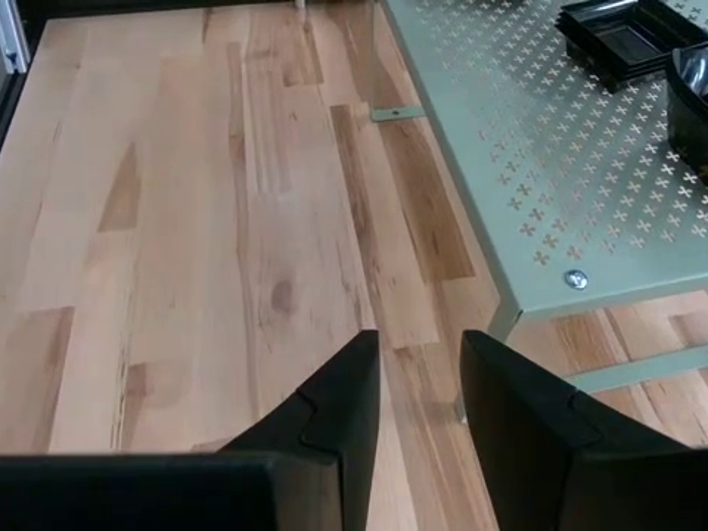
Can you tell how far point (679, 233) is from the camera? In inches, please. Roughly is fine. 8 inches.
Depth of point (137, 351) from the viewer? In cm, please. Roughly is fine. 35 centimetres.
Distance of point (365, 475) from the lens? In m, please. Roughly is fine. 0.08 metres.
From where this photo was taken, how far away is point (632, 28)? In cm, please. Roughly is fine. 28 centimetres.
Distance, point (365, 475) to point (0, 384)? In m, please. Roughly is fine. 0.36 metres.
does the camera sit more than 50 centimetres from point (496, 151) No.
